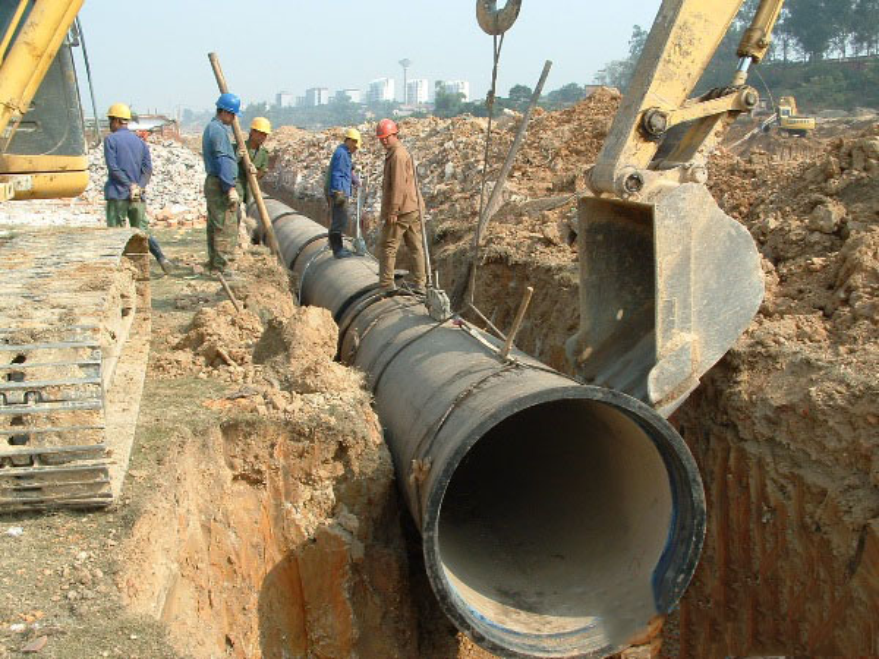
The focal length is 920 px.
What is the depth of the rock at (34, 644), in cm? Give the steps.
Opposite edges: (23, 652), (47, 637)
Actual size ≈ 10.7 cm
Size in pixels = sqrt((47 - 23)^2 + (652 - 637)^2) = 28 px
Distance = focal length * actual size / size in pixels = 920 * 10.7 / 28 = 351.6 cm
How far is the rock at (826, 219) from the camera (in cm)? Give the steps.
Opposite edges: (808, 217), (844, 217)
Actual size ≈ 29.4 cm
Size in pixels = 844 - 808 = 36 px
Distance = focal length * actual size / size in pixels = 920 * 29.4 / 36 = 751.3 cm
